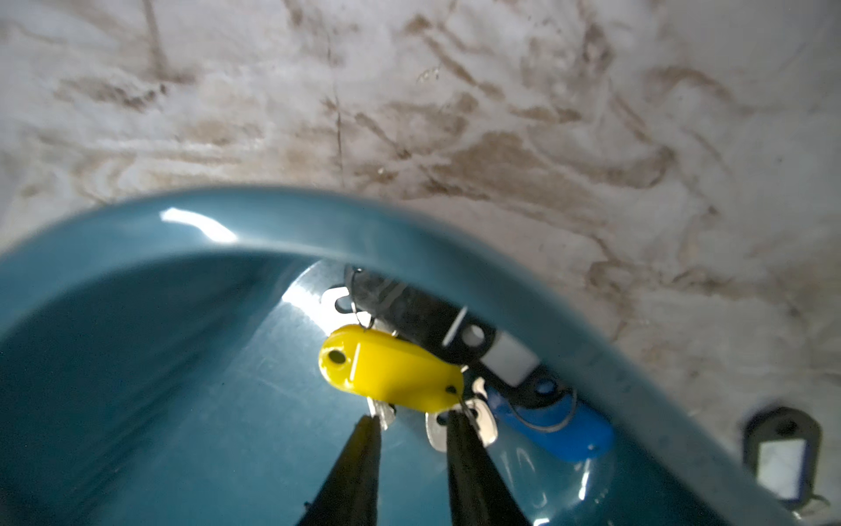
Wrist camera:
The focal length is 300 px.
[request] Is it the blue tag at column 580, row 437 or the yellow tag at column 391, row 368 that is farther from the gripper's fingertips?
[reply] The blue tag
[request] Answer right or left: where is the black tag at column 410, row 309 relative to the blue tag at column 580, row 437 in the photo?
[reply] Left
[request] With respect to the picture, does the black tag at column 410, row 309 head down or up to reach the blue tag at column 580, row 437?
[reply] Down
